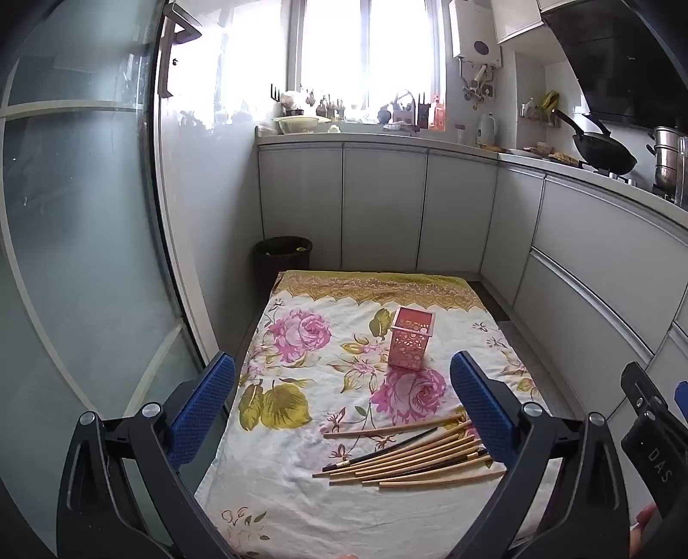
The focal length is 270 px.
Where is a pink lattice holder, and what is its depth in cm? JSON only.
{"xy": [407, 350], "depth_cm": 48.1}
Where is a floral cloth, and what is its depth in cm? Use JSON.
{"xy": [316, 373], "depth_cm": 48.9}
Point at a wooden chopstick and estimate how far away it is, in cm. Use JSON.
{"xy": [452, 418], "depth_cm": 38.7}
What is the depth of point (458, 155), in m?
1.093
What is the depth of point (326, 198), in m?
1.202
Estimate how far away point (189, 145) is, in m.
0.526
